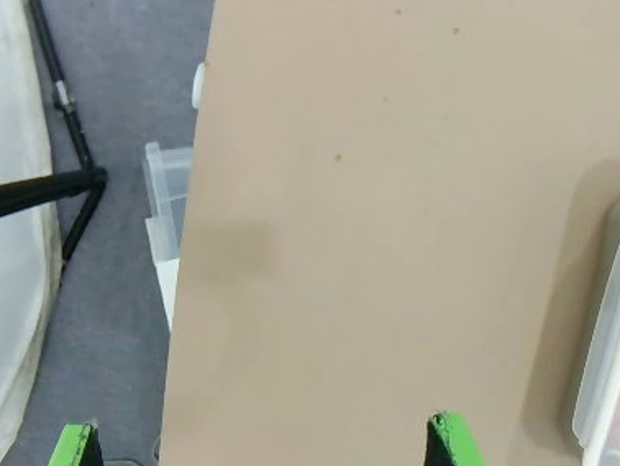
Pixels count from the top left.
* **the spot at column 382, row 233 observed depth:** 12.6 inches
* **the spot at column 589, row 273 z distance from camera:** 13.3 inches
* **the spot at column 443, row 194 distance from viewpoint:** 12.6 inches
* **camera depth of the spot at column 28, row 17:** 43.4 inches
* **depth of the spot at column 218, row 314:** 12.5 inches
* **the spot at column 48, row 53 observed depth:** 43.3 inches
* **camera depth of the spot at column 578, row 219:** 13.0 inches
